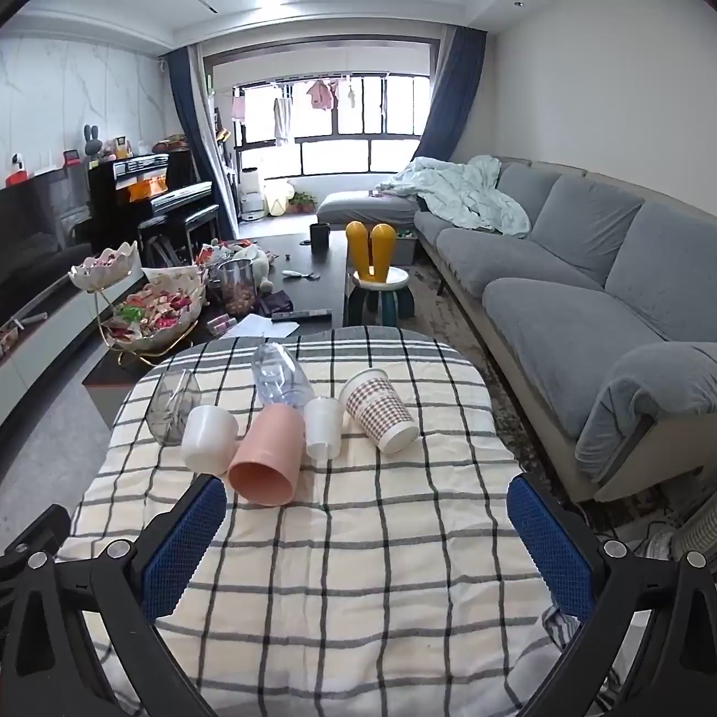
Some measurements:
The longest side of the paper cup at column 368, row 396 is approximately 10.4 cm.
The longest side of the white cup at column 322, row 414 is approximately 7.8 cm.
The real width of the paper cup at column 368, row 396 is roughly 5.6 cm.
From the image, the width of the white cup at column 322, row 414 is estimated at 4.2 cm.
